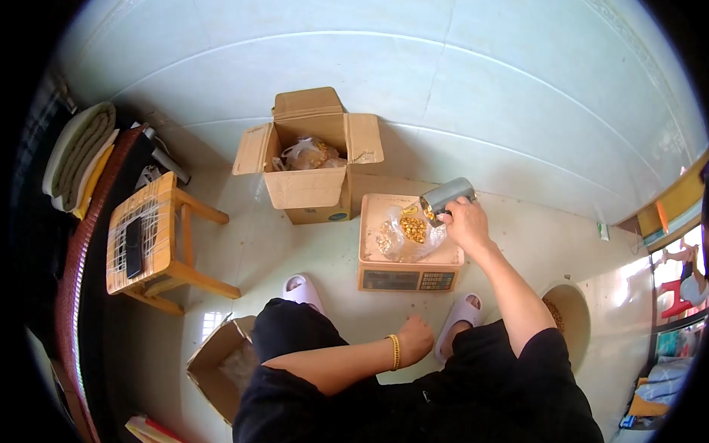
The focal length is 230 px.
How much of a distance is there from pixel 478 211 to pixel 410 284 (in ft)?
1.32

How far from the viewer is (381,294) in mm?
745

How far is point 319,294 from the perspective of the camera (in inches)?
29.58

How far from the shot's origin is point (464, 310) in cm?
66.9

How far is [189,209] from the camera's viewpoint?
61.6 cm

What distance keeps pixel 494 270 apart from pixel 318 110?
603 mm

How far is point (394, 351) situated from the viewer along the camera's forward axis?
0.31 m

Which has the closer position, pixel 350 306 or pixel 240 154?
pixel 240 154

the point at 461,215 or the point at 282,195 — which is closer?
the point at 461,215

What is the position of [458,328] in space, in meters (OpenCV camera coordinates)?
(0.334, 0.344, 0.642)

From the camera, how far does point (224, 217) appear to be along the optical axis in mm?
810

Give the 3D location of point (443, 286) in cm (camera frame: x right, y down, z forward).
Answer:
(29.9, 21.9, 72.0)

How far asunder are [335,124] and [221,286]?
0.63 m

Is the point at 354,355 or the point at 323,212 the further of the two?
the point at 323,212

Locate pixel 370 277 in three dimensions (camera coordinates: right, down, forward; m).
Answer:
(0.049, 0.178, 0.725)

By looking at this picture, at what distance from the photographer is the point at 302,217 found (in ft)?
2.61

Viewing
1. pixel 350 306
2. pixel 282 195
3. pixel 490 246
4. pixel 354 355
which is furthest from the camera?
pixel 350 306

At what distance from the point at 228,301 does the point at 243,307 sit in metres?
0.07

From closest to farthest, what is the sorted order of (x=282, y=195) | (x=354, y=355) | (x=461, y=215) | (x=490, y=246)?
(x=354, y=355) < (x=490, y=246) < (x=461, y=215) < (x=282, y=195)

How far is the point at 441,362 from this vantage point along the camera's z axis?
0.62 m

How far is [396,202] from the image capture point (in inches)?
29.30

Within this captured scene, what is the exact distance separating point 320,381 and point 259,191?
2.685 ft

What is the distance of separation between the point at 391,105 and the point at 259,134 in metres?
0.39
